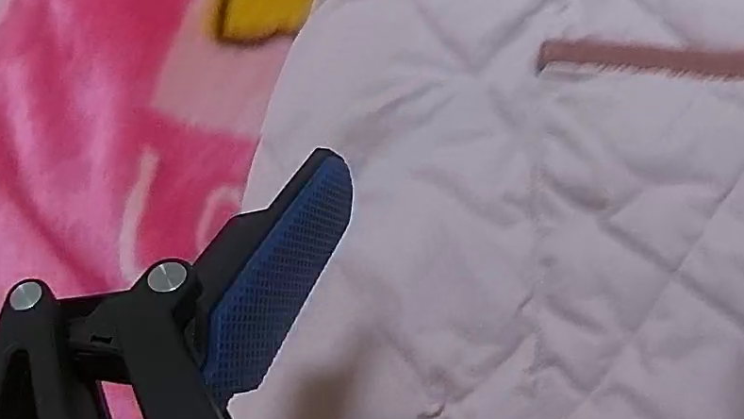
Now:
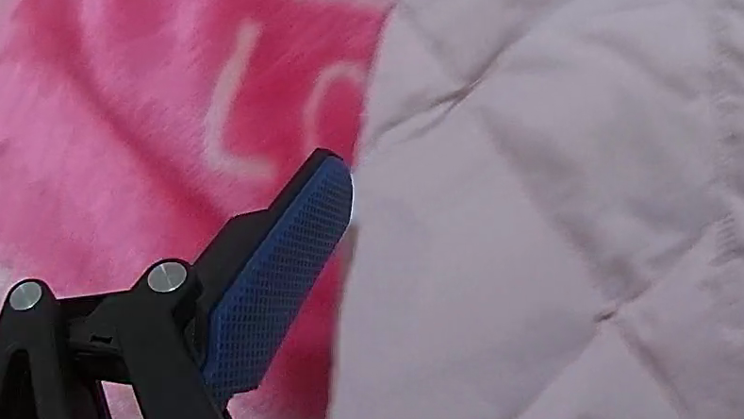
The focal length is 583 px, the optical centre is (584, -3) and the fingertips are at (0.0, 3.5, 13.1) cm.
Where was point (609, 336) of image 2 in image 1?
out of view
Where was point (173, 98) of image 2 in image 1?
[94, 219]
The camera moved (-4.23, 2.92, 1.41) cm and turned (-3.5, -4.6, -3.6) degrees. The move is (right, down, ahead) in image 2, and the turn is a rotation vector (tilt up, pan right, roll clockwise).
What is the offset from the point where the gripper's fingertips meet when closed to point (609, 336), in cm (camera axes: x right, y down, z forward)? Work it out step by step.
In image 1: out of view, so can't triangulate
Estimated depth ≈ 11.3 cm
Right of the camera ≈ 0.6 cm
Down from the camera ≈ 7.5 cm
Offset = (right, down, depth) − fingertips = (0.6, 7.5, 11.3) − (0.0, 3.5, 13.1) = (0.6, 4.0, -1.8) cm
Is that point where the fingertips would close? no
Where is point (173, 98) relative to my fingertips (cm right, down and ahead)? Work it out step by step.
In image 1: (94, 219)
Lens distortion: too large to triangulate
Estimated depth ≈ 15.2 cm
Right of the camera ≈ -13.3 cm
Down from the camera ≈ 3.3 cm
Offset = (right, down, depth) − fingertips = (-13.3, 3.3, 15.2) − (0.0, 3.5, 13.1) = (-13.3, -0.2, 2.1) cm
Is that point where the fingertips would close? no
